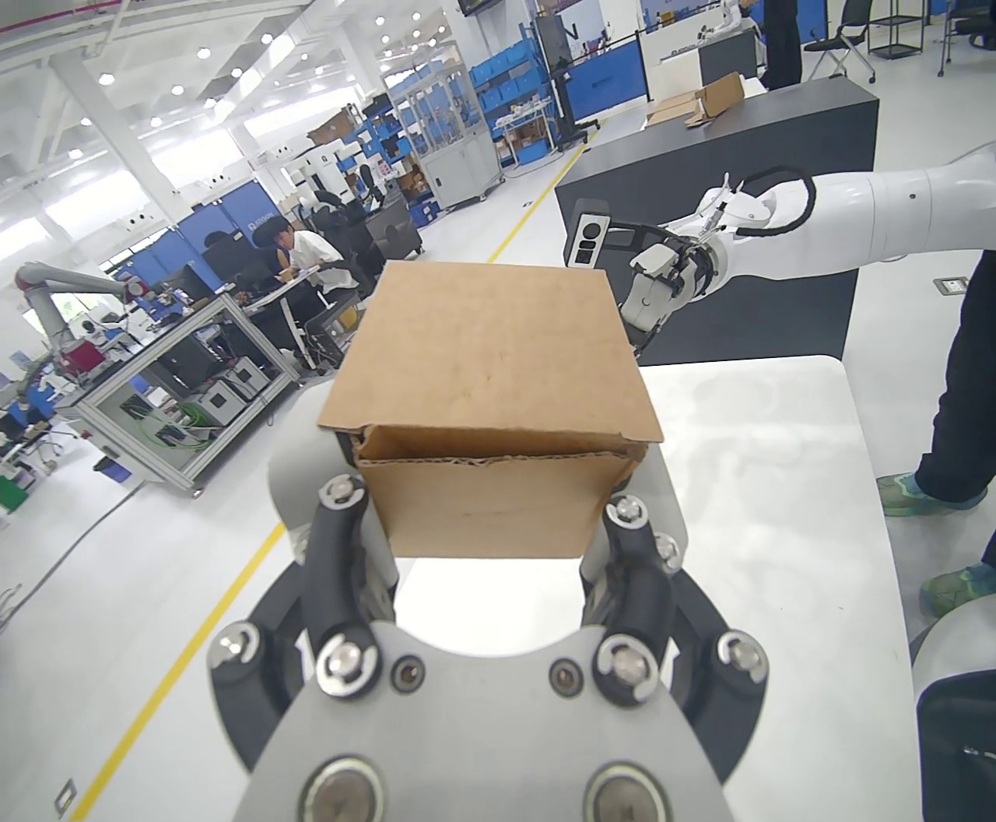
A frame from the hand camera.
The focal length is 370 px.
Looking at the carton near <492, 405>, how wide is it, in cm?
Around 8.5 centimetres.
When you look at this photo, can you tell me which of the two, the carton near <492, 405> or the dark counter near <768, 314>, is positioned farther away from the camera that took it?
The dark counter.
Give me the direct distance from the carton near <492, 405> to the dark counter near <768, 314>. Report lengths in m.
Around 1.316 metres.
